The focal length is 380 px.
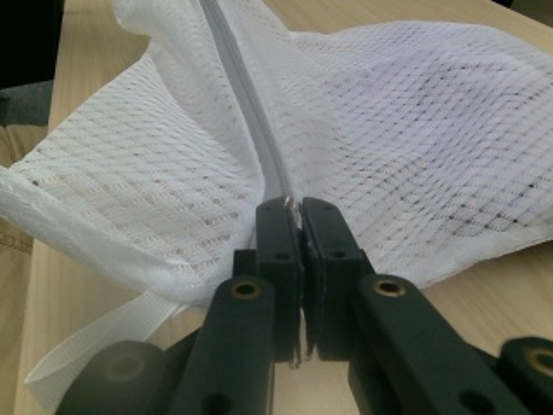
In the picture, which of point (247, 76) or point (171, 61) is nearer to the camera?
point (247, 76)

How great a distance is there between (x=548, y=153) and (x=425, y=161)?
0.056 meters

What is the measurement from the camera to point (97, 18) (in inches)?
16.48

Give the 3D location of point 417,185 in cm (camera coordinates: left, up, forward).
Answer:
(-7.4, 1.1, 20.1)

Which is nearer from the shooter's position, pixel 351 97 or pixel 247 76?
pixel 247 76

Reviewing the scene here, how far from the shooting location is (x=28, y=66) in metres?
1.117

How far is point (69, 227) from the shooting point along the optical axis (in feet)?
0.304

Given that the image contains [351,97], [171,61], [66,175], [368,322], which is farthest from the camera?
[351,97]

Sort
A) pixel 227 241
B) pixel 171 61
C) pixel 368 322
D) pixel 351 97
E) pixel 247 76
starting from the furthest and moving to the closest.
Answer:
pixel 351 97 → pixel 171 61 → pixel 247 76 → pixel 227 241 → pixel 368 322

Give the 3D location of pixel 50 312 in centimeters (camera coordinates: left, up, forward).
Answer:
(10.5, -4.9, 16.8)

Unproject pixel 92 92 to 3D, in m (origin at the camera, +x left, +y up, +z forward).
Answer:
(0.153, 0.095, 0.303)

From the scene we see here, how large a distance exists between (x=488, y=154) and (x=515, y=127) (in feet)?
0.074

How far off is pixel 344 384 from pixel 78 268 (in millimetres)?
139

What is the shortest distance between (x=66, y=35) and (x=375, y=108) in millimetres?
335

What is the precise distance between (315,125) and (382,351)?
0.156 meters

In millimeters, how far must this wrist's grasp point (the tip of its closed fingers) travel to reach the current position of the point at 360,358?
46

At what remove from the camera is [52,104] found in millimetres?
287

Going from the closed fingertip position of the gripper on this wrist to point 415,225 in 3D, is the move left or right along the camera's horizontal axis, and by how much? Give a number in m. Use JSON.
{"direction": "right", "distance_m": 0.063}

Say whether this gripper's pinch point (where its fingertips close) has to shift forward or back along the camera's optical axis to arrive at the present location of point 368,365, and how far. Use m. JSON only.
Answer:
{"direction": "back", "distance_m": 0.042}

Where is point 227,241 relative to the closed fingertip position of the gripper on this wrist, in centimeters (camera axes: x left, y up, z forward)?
(2.1, -0.3, 2.0)

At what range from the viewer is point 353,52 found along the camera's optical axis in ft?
0.997

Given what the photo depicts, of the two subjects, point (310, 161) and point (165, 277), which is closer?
point (165, 277)

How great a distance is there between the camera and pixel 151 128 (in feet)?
0.529

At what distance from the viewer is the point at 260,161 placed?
154 mm

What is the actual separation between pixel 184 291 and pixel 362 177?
4.66 inches

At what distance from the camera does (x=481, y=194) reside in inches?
7.39

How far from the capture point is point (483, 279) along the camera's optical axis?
20.1 cm
